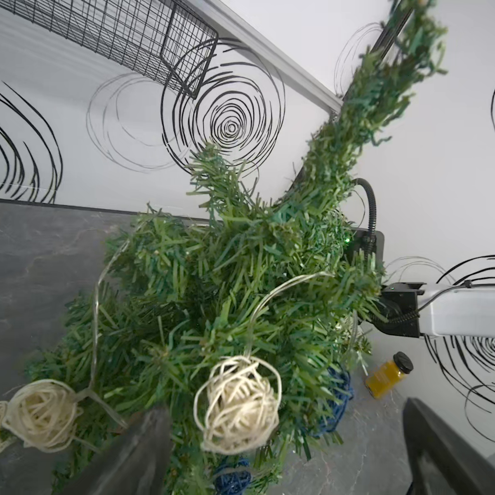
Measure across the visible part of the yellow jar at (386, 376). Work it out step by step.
True span ≈ 11.2 cm
Endpoints: (369, 391), (409, 358)
Apparent span = sqrt((409 - 369)^2 + (391 - 358)^2) = 52 px
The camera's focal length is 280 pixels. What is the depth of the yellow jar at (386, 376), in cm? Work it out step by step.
Distance from the camera = focal length * true span / apparent span = 280 * 11.2 / 52 = 60.3 cm
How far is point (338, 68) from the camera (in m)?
0.74
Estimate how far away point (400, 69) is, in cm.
11.2
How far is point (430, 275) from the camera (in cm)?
69.2
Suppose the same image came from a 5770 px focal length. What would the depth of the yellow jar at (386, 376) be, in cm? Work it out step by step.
Distance from the camera = focal length * true span / apparent span = 5770 * 11.2 / 52 = 1242.8 cm
